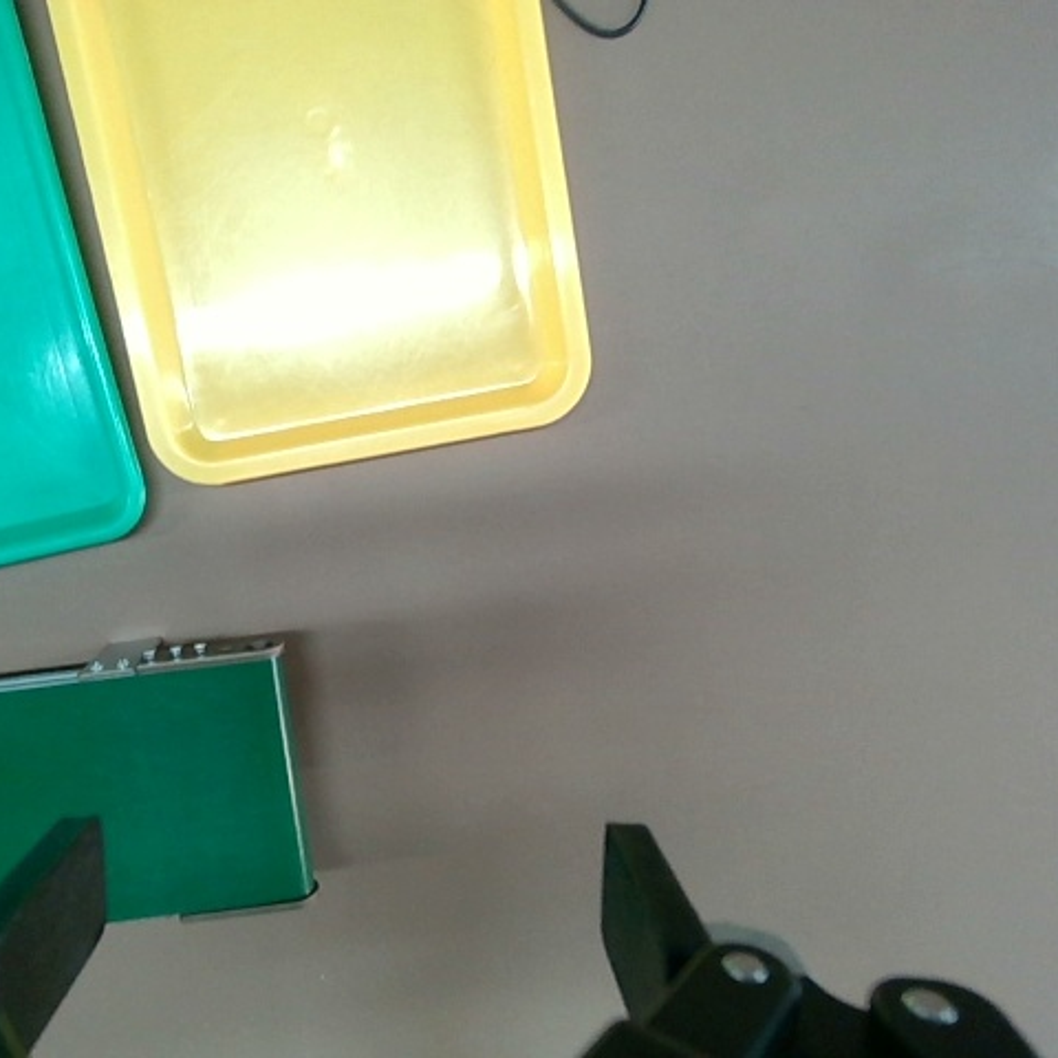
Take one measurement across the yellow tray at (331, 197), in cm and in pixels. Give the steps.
Physical size: about 26.3 cm
Edge pixels: (106, 246), (562, 180)
Size in the image = sqrt((562 - 106)^2 + (246 - 180)^2) = 461 px
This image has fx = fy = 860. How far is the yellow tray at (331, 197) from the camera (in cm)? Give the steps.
Depth = focal length * physical size / size in the image = 860 * 26.3 / 461 = 49.1 cm
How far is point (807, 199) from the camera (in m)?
0.518
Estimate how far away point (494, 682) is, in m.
0.559
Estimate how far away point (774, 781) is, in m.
0.580
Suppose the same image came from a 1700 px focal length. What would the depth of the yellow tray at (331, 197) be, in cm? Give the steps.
Depth = focal length * physical size / size in the image = 1700 * 26.3 / 461 = 97.0 cm
